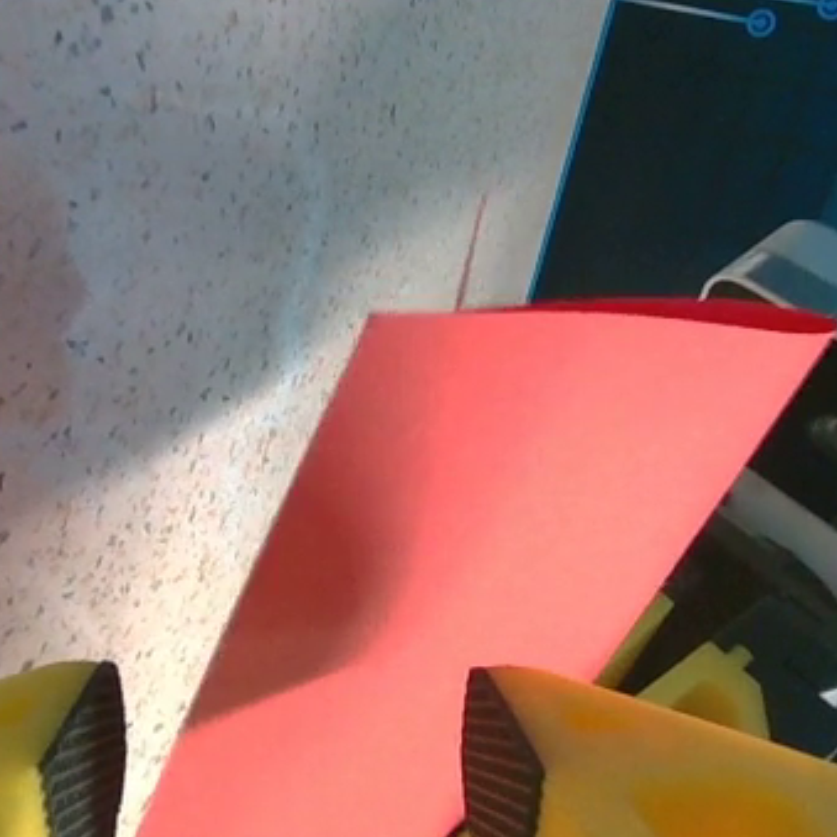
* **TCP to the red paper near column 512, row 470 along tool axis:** 1.5 cm
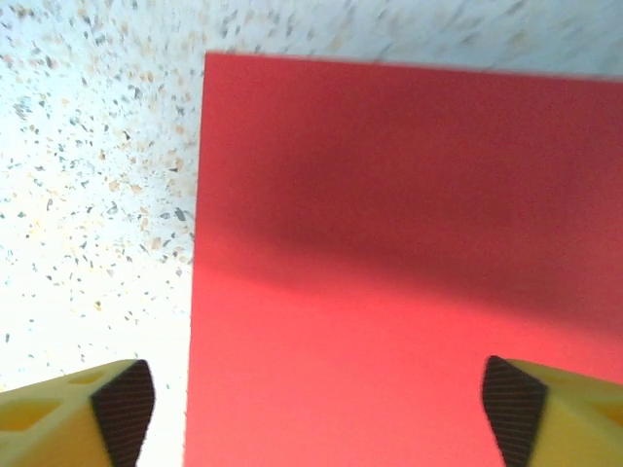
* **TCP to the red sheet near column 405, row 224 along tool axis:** 4.7 cm
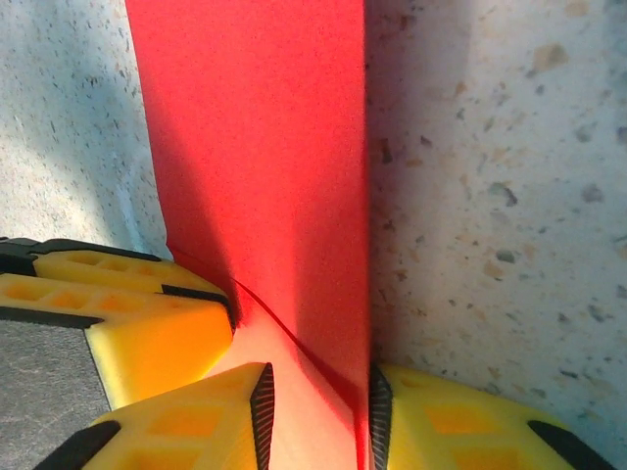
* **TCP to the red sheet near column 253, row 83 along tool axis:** 1.8 cm
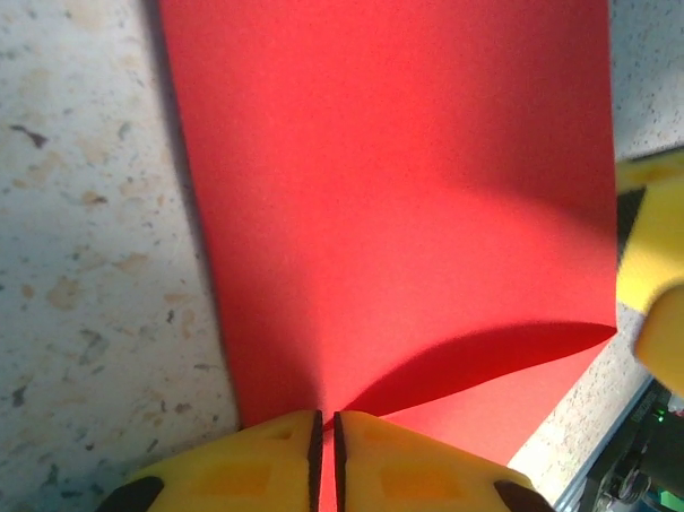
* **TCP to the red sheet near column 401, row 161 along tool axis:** 1.9 cm
